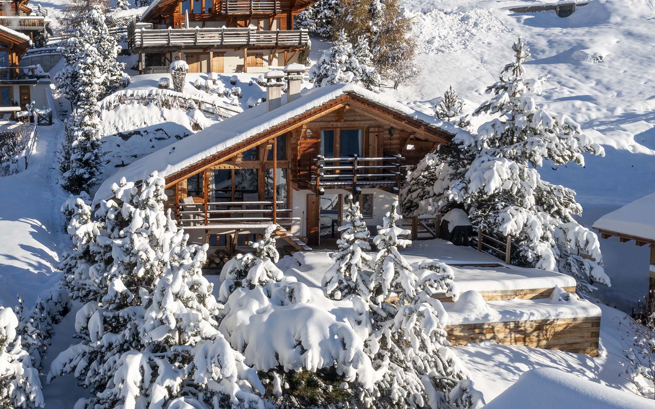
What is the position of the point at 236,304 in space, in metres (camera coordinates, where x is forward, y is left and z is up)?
(12.38, 1.83, -2.00)

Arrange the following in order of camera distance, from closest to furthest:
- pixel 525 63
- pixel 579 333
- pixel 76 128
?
pixel 579 333, pixel 76 128, pixel 525 63

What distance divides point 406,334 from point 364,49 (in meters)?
27.5

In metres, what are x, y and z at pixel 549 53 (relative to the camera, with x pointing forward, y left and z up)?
(54.25, -19.42, 13.23)

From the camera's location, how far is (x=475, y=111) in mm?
21156

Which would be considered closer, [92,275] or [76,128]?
[92,275]

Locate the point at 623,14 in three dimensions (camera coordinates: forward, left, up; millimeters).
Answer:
(59812, -28561, 18343)

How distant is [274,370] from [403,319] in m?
2.70

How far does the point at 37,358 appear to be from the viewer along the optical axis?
1342 cm

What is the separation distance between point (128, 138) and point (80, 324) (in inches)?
889

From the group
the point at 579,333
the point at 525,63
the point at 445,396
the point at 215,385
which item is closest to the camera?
the point at 215,385

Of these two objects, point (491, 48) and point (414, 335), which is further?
point (491, 48)

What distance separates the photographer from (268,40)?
42938mm

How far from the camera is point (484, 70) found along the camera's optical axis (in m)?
51.4

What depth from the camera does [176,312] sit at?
10.8m

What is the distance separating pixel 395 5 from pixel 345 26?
4.46 metres

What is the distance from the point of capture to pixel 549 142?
19469mm

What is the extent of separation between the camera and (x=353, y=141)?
860 inches

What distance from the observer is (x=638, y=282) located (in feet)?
86.7

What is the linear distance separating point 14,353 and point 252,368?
15.1ft

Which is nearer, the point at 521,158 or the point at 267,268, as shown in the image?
the point at 267,268

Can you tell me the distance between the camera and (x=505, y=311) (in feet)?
55.2

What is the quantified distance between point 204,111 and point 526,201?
884 inches
